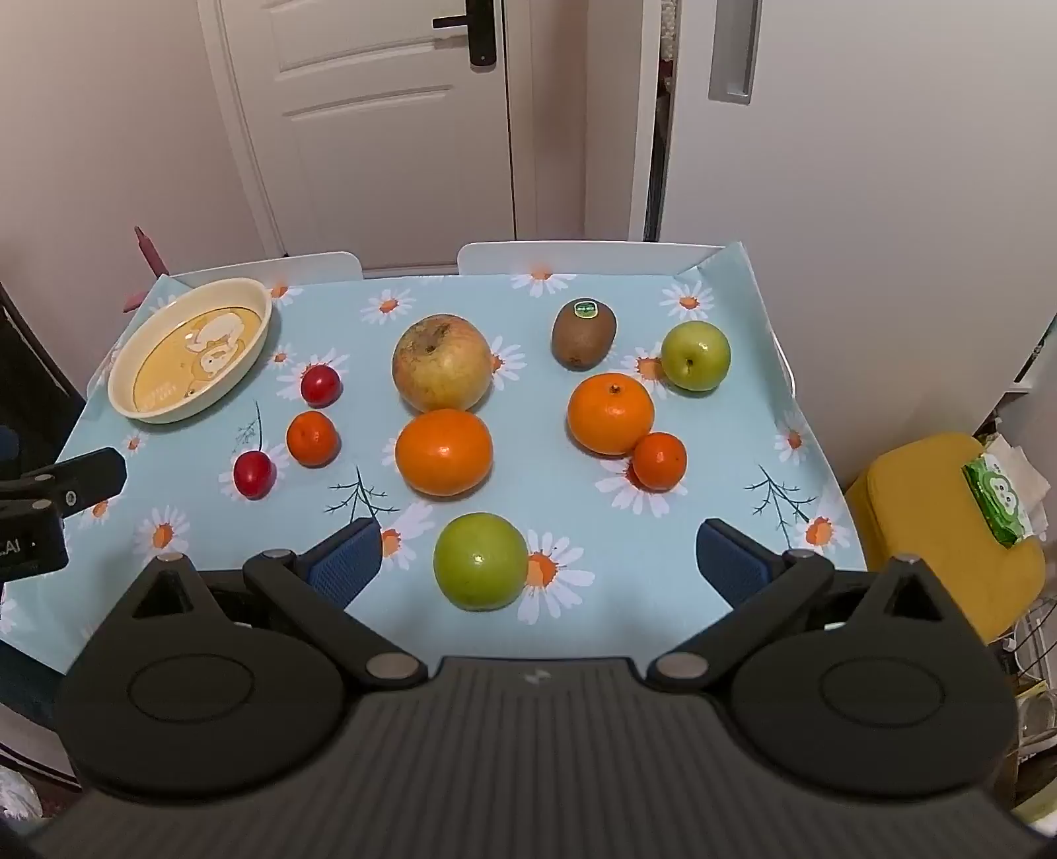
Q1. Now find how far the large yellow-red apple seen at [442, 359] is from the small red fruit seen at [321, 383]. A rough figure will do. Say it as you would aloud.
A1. one hundred fourteen millimetres

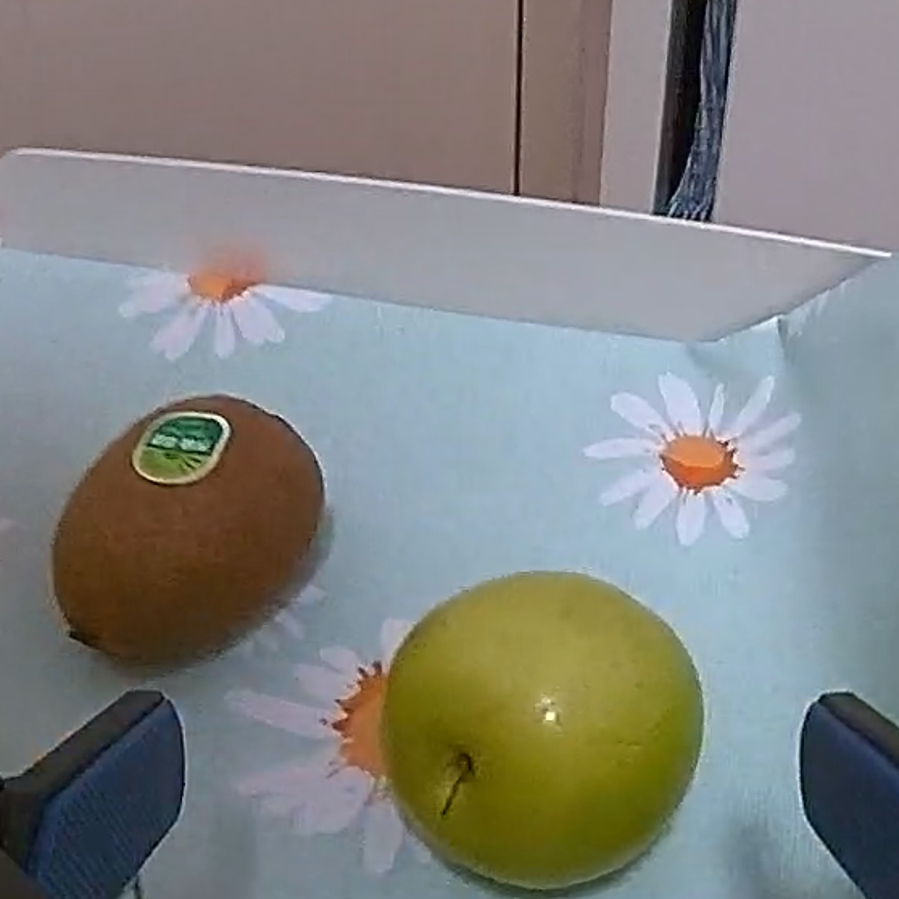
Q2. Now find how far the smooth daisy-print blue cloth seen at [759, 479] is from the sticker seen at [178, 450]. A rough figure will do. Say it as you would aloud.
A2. one hundred thirty-three millimetres

